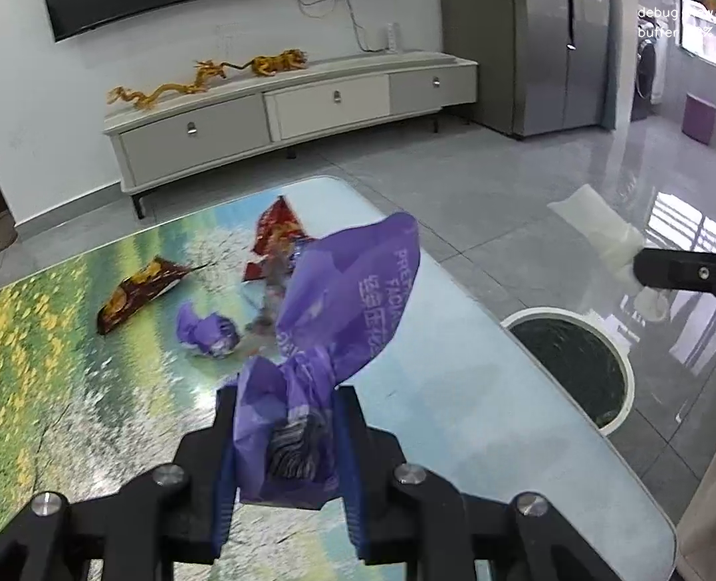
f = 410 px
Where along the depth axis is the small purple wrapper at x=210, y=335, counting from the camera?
Approx. 29.3 centimeters

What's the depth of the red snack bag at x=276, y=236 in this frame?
Approx. 38.7 centimeters

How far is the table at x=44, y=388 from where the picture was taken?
Approx. 28.6 centimeters

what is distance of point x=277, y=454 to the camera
Approx. 9.6 centimeters

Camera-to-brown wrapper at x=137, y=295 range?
Approx. 35.3 centimeters

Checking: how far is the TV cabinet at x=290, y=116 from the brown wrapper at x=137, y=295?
Approx. 143.1 centimeters

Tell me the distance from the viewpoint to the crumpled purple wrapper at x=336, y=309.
Approx. 11.6 centimeters

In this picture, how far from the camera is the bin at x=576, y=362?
Approx. 63.0 centimeters

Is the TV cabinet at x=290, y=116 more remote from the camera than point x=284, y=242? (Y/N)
Y

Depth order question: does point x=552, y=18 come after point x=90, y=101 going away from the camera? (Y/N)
Y

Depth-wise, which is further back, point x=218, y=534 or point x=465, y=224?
Point x=465, y=224

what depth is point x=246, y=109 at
Approx. 146.1 centimeters

